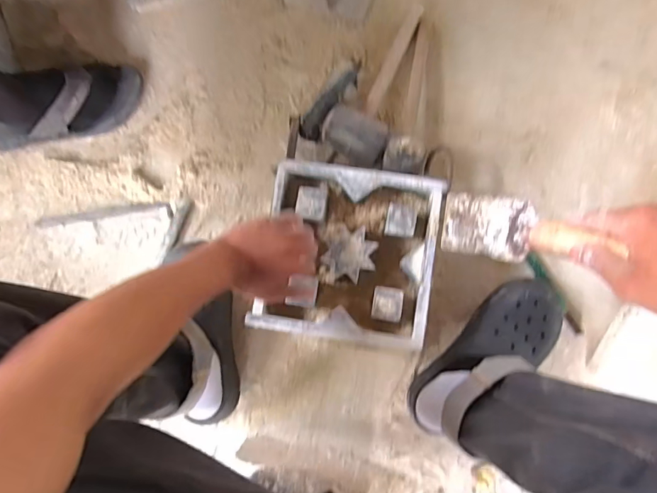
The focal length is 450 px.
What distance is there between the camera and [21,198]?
0.79 m

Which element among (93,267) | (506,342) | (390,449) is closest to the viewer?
(506,342)

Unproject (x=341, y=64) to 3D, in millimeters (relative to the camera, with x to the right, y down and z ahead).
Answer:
(23, -307, 770)

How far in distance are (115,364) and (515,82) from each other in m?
0.72

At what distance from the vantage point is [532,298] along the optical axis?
0.63 metres

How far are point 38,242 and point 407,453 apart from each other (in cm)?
69.1

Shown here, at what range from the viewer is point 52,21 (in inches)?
32.85

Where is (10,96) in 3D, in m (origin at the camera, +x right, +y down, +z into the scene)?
(-0.405, -0.191, 0.599)

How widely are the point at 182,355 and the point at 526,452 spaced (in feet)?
1.30

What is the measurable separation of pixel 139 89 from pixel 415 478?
2.563 ft

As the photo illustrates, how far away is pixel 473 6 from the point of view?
775 millimetres

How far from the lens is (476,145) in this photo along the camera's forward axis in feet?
2.41

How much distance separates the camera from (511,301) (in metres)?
0.63

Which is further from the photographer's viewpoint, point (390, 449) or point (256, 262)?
point (390, 449)

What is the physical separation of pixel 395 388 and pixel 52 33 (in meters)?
0.85

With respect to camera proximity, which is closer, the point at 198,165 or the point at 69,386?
the point at 69,386

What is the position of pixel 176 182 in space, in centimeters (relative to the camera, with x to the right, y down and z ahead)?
(-25.3, -10.6, 76.9)

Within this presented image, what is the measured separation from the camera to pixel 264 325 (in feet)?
1.96

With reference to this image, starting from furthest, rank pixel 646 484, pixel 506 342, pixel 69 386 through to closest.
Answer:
pixel 506 342, pixel 646 484, pixel 69 386

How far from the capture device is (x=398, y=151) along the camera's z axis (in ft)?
2.14

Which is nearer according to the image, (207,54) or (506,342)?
(506,342)

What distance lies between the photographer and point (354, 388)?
707 millimetres

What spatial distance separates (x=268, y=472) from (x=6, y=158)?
0.68 m
